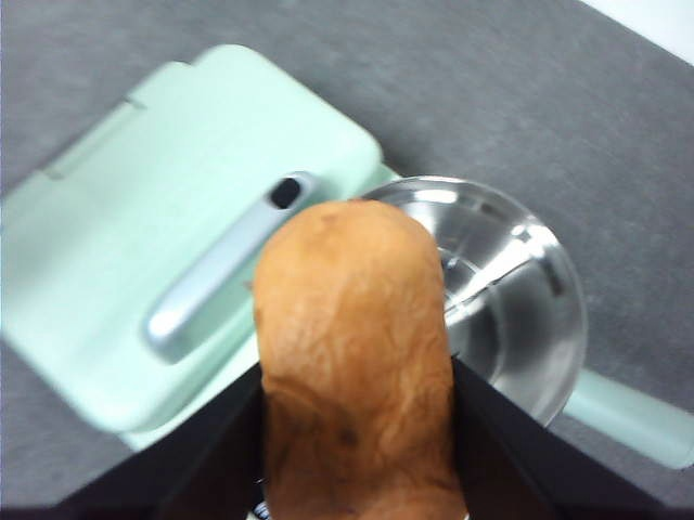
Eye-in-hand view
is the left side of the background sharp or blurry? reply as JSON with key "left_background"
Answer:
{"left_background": "blurry"}
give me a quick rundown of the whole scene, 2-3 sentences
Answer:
A lumpy orange-brown object sits between two dark gripper fingers in the foreground. Behind it are a shiny metal bowl or pan and a mint-green case-like item with a lighter handle-like bar on it. Everything is over a dark grey surface, with a bit of white in the top right corner.
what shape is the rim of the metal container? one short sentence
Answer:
Its rim is round.
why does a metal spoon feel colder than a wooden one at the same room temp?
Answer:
Metal conducts heat away faster
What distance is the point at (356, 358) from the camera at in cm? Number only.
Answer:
9.0
